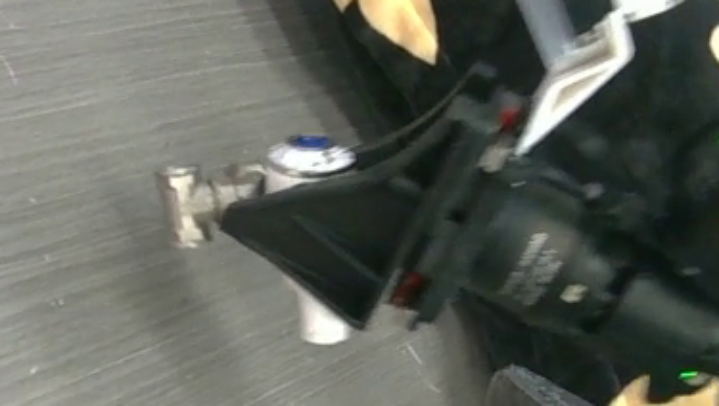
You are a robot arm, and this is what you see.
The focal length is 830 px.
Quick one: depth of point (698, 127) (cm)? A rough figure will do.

Estimated at 52 centimetres.

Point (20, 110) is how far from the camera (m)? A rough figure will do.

Depth: 0.47 metres.

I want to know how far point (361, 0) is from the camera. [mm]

Roughly 572 millimetres from the viewpoint.

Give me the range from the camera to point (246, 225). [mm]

Maybe 353 millimetres.

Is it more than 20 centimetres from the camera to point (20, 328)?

Yes.

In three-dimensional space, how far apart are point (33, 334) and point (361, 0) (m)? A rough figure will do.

roughly 0.31 metres

